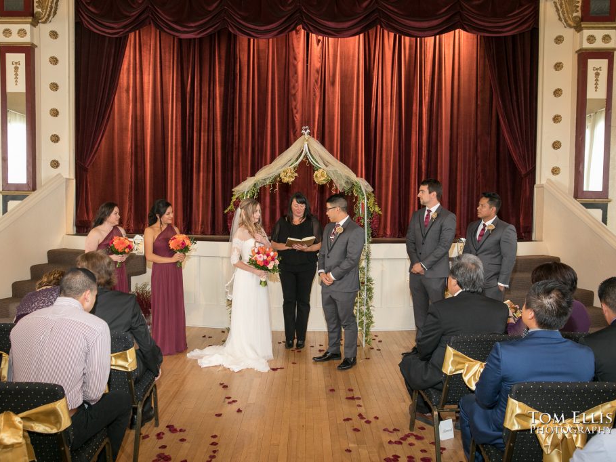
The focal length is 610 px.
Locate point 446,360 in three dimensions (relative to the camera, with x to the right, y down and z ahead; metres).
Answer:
(0.84, 0.79, 3.72)

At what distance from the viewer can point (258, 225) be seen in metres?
6.47

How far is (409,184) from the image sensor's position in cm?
1009

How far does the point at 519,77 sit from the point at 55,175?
23.2 feet

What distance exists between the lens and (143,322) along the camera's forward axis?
4.32 metres

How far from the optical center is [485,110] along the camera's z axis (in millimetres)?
9835

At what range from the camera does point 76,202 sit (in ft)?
30.8

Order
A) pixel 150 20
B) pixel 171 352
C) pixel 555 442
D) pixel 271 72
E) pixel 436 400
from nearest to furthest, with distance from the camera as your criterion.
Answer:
pixel 555 442 → pixel 436 400 → pixel 171 352 → pixel 150 20 → pixel 271 72

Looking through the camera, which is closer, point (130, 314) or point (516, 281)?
point (130, 314)

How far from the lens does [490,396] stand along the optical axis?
3.13 meters

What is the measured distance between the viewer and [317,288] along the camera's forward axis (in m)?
7.90

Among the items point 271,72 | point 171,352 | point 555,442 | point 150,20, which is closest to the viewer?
point 555,442

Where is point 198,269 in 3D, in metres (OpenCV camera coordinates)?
(-1.46, 0.51, 8.13)

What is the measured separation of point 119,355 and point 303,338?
3471 millimetres

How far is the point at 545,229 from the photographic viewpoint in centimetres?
885

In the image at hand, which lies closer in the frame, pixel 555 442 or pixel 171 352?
pixel 555 442

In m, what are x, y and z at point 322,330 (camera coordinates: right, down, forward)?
(0.19, 1.28, 7.89)

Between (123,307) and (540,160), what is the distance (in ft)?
22.5

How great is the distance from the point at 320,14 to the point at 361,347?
4.57 meters

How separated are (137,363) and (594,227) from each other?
6.03 m

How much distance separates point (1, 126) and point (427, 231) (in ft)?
21.2

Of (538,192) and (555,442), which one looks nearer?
(555,442)

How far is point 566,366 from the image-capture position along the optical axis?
3.01 meters
